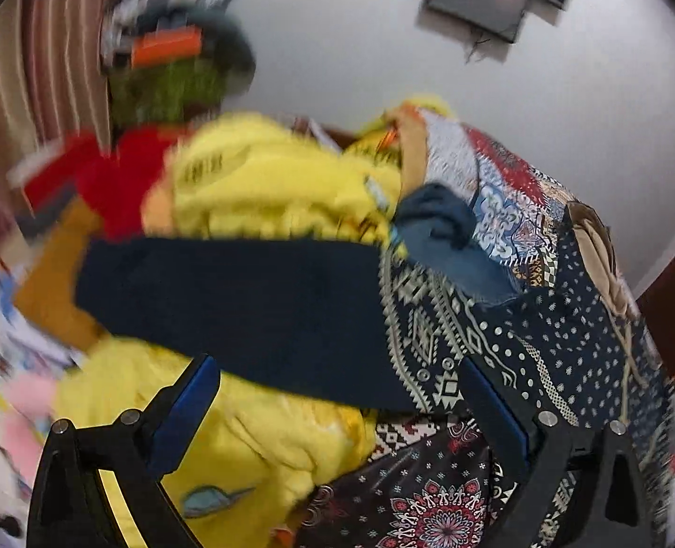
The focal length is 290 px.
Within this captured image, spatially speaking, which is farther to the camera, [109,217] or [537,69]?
[537,69]

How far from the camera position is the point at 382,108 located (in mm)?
1147

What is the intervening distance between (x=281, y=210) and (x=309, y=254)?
52 mm

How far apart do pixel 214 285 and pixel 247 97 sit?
4.506ft

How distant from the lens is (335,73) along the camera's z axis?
1.063 meters

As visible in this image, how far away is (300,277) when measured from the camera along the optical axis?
0.767 feet

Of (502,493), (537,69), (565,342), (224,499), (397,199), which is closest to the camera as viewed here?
(224,499)

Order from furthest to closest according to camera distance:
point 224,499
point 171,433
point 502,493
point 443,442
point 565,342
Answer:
point 565,342 > point 443,442 > point 502,493 > point 224,499 > point 171,433

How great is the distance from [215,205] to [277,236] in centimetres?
6.4

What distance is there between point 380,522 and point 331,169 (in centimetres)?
32.3

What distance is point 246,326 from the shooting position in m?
0.208

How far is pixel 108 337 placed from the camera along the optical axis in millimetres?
190

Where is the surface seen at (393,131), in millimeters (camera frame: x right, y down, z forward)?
(94, -240, 439)

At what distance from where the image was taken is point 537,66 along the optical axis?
0.776 m

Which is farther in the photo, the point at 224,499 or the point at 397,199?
the point at 397,199

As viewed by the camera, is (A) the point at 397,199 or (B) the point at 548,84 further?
(B) the point at 548,84

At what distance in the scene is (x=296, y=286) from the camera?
0.230m

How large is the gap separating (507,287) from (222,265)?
374mm

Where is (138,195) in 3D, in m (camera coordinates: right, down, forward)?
(-0.215, -0.085, 0.250)

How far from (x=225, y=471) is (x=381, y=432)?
0.145 metres

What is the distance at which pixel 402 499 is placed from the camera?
0.173 meters

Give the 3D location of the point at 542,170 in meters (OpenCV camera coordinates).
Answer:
(1.029, -0.519, 1.116)

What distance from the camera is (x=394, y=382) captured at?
0.214m
